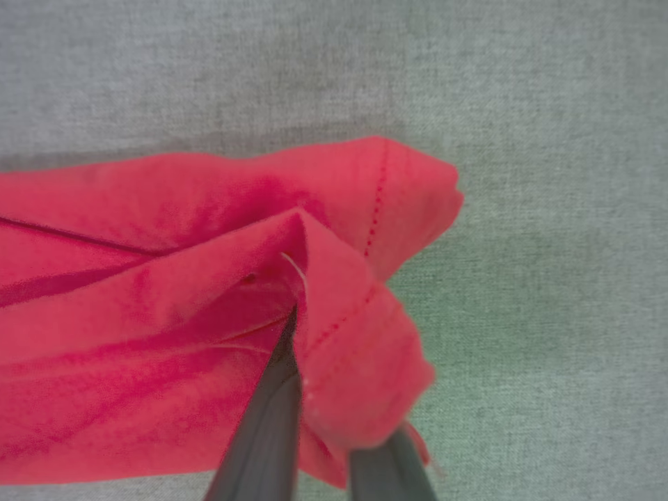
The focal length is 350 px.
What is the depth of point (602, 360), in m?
0.122
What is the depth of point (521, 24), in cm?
11.3
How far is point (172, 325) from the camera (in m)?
0.115
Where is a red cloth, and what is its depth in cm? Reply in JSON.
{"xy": [88, 286], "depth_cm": 11.4}
